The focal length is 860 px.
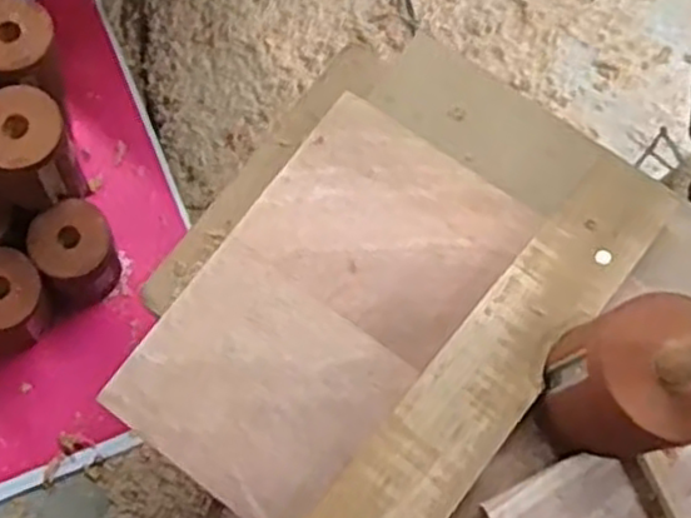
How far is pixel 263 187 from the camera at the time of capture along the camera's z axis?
1.920 ft

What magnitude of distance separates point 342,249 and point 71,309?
391 mm

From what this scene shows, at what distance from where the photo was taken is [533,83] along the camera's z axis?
1.030 metres

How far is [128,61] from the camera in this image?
0.934m

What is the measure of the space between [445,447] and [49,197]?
449 millimetres

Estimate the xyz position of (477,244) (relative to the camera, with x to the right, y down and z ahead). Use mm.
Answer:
(86, -11, 595)

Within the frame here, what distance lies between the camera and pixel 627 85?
3.444 ft

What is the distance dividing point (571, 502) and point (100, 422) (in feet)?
1.560

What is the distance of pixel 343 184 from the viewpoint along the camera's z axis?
1.945ft

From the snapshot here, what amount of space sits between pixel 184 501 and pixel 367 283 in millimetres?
374

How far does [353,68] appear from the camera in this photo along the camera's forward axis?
0.622m

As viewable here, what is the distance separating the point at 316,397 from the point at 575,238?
0.658ft

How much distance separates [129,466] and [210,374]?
347 mm

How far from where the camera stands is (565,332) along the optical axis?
56.2 centimetres

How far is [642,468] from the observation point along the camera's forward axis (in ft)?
1.770

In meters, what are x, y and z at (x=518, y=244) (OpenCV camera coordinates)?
(0.113, -0.011, 0.597)

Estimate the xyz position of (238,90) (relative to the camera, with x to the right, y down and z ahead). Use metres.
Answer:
(-0.118, -0.185, 0.929)

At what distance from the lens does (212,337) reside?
54.0cm
